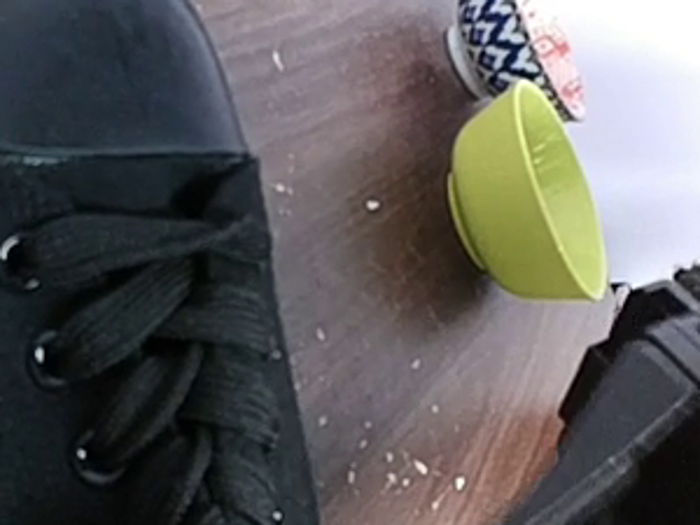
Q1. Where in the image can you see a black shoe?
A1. (x=82, y=435)

